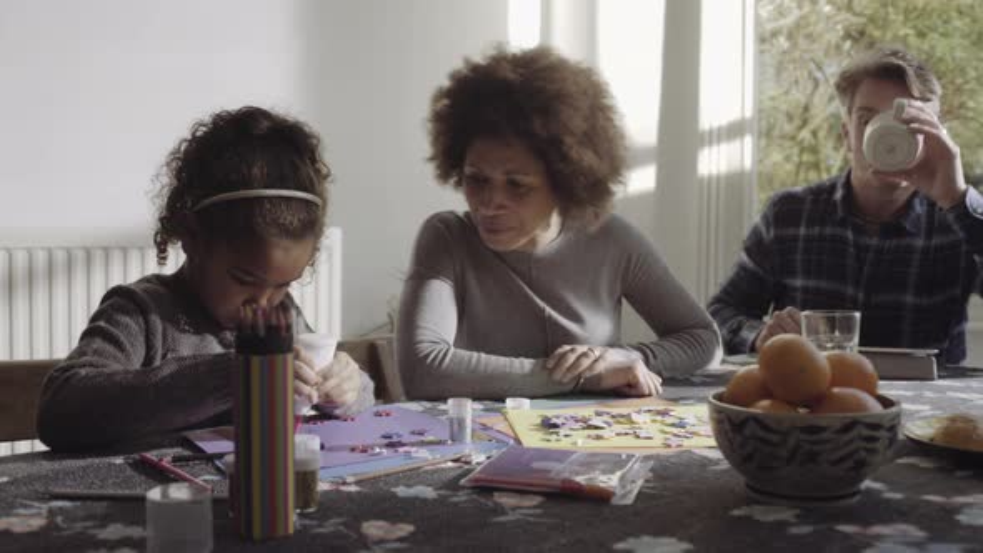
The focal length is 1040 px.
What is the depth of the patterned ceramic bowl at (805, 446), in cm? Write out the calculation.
Edge pixels: (712, 434), (901, 437)
Real size across the view ~ 17.3 cm
Size in the image = sqrt((901 - 712)**2 + (437 - 434)**2) = 189 px
Depth = focal length * real size / size in the image = 1040 * 17.3 / 189 = 95.2 cm
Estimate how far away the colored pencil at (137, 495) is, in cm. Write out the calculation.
Edge pixels: (46, 495), (228, 495)
Real size across the view ~ 17.1 cm
Size in the image = 228 - 46 = 182 px
Depth = focal length * real size / size in the image = 1040 * 17.1 / 182 = 97.7 cm
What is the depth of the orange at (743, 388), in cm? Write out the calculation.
Edge pixels: (722, 397), (764, 379)
Real size across the view ~ 4.4 cm
Size in the image = sqrt((764 - 722)**2 + (397 - 379)**2) = 46 px
Depth = focal length * real size / size in the image = 1040 * 4.4 / 46 = 99.5 cm
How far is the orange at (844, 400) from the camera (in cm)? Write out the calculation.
Edge pixels: (814, 407), (882, 407)
Real size across the view ~ 6.3 cm
Size in the image = 882 - 814 = 68 px
Depth = focal length * real size / size in the image = 1040 * 6.3 / 68 = 96.4 cm
